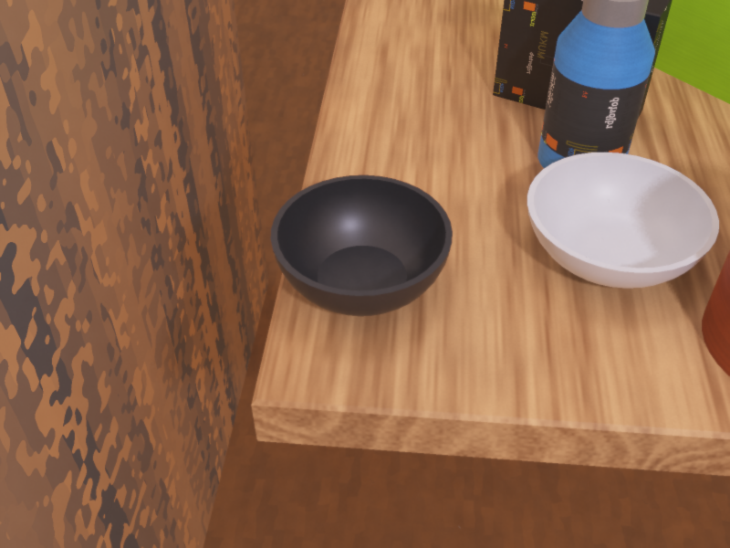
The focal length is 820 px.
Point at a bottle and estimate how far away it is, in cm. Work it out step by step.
Position in the image: (597, 81)
Edge pixels: (551, 76), (644, 92)
Size in the image = sqrt((644 - 551)^2 + (92 - 76)^2) = 94 px
Physical size: about 4.7 cm
Distance = focal length * physical size / size in the image = 820 * 4.7 / 94 = 41.0 cm
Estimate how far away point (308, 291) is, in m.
0.35
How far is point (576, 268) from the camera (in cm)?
37.1
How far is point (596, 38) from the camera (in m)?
0.40
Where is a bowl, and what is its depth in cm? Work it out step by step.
Position in the image: (620, 218)
Edge pixels: (530, 220), (718, 220)
Size in the image = 718 - 530 = 188 px
Physical size: about 8.7 cm
Distance = focal length * physical size / size in the image = 820 * 8.7 / 188 = 37.9 cm
